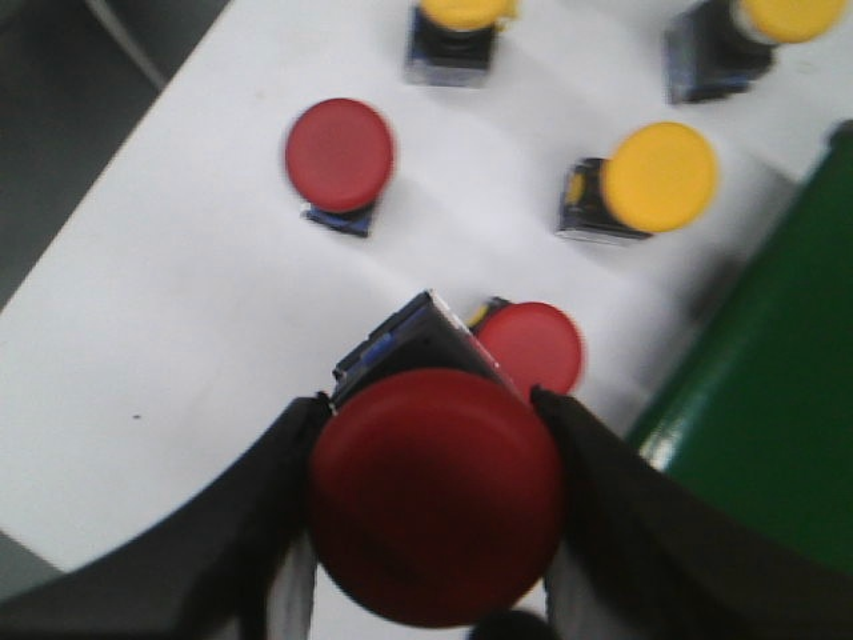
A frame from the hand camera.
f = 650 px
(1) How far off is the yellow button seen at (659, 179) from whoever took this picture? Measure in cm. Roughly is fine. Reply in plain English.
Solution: The z-distance from the camera to the yellow button seen at (659, 179) is 22 cm.
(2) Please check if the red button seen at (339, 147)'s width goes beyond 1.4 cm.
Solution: yes
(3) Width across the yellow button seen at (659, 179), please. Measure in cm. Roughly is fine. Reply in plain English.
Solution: In reality, the yellow button seen at (659, 179) is 4 cm wide.
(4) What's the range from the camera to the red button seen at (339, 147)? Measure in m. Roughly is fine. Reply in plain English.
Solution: Seen from the camera, the red button seen at (339, 147) lies at a depth of 0.22 m.
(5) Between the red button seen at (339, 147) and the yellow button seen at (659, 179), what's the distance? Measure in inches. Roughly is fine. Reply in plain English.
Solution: The straight-line distance between the red button seen at (339, 147) and the yellow button seen at (659, 179) is 4 in.
